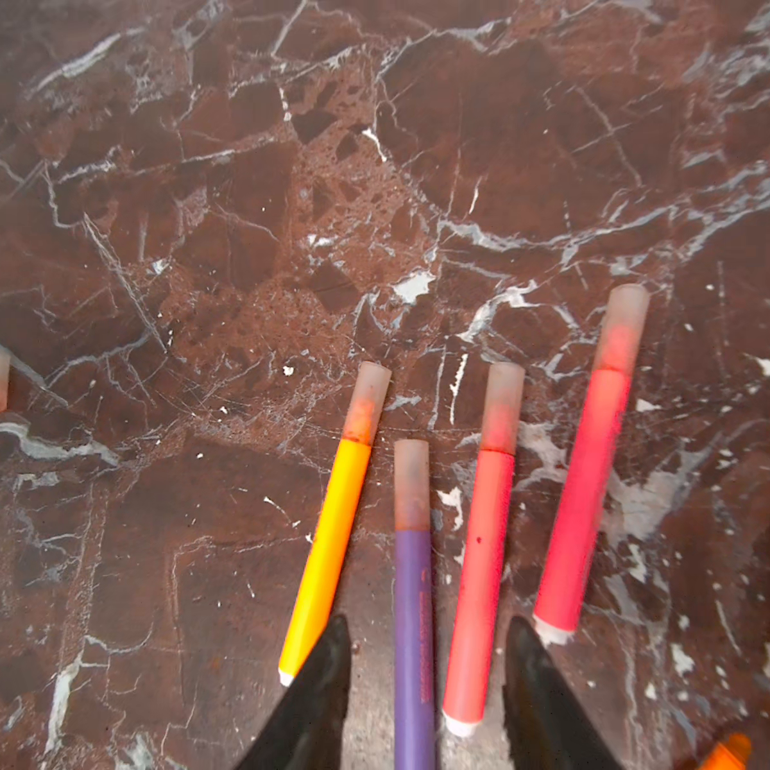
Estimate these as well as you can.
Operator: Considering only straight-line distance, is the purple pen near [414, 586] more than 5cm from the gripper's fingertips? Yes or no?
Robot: Yes
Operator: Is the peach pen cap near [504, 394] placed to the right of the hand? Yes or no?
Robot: Yes
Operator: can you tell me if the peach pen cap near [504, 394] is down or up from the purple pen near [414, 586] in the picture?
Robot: Up
